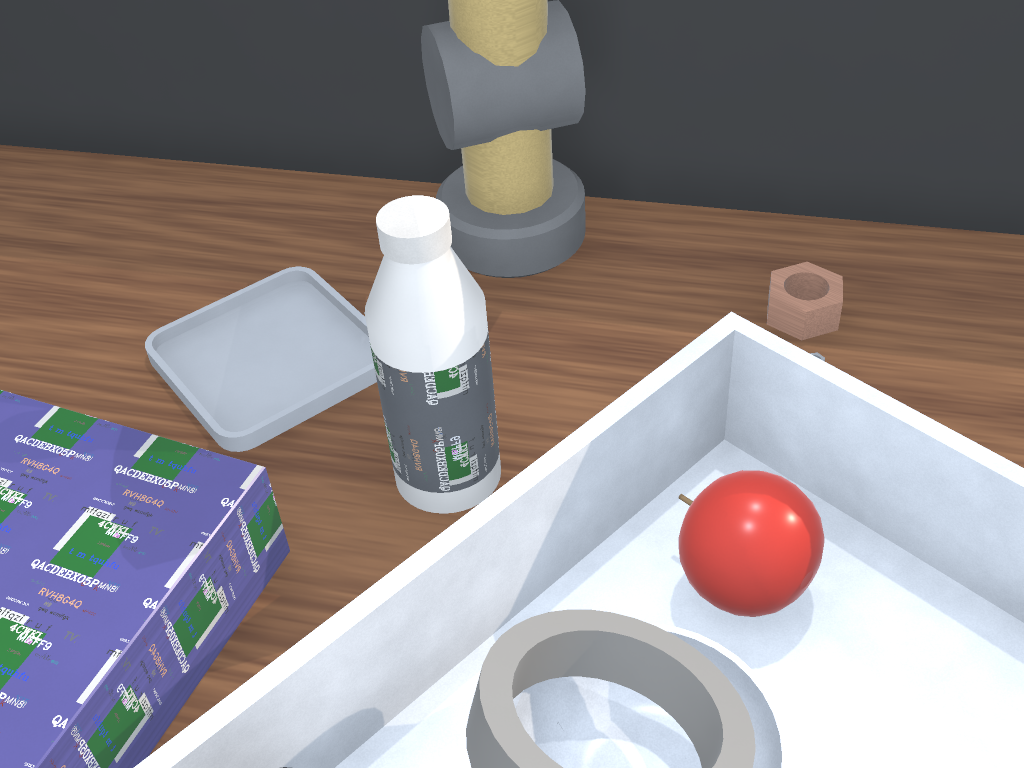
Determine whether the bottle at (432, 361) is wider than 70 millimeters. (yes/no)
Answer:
no
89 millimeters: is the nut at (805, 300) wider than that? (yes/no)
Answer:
no
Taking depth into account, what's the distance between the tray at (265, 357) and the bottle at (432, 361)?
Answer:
185 millimeters
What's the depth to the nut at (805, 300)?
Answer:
634 millimeters
